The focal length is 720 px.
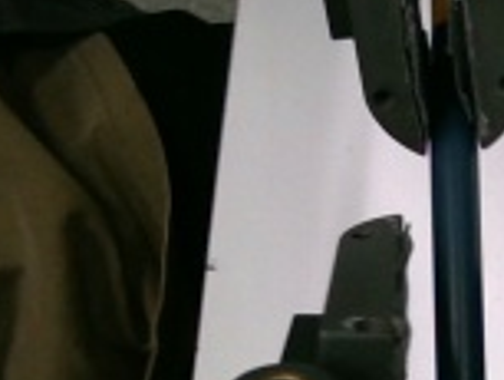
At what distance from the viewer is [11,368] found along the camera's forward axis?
312mm

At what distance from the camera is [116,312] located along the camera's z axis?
1.080ft

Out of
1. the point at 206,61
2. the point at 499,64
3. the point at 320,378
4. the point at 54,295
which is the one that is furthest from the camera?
the point at 206,61

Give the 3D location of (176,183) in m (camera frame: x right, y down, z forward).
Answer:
(-0.034, -0.003, 0.352)

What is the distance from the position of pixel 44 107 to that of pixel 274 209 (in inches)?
7.42

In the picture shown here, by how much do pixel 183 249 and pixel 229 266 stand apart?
0.114 m

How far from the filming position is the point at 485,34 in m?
0.098

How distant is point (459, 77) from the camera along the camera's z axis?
4.31 inches

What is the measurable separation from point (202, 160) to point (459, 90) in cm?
25.3

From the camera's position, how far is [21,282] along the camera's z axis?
1.055 ft

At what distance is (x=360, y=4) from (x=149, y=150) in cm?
25.0

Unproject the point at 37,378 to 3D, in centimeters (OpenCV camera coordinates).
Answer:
(-8.5, 7.7, 31.0)

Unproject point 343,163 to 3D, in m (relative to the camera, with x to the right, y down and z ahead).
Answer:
(0.030, -0.008, 0.227)

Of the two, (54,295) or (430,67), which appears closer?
(430,67)

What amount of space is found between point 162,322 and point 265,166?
0.404ft

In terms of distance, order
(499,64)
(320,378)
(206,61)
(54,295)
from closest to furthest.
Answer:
(320,378) → (499,64) → (54,295) → (206,61)

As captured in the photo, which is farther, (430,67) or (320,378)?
(430,67)

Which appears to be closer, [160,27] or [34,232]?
[34,232]

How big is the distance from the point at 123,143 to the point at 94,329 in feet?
0.284

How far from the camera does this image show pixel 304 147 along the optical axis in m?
0.234

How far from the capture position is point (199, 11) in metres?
1.095

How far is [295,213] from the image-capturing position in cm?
22.6

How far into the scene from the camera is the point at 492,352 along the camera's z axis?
188mm
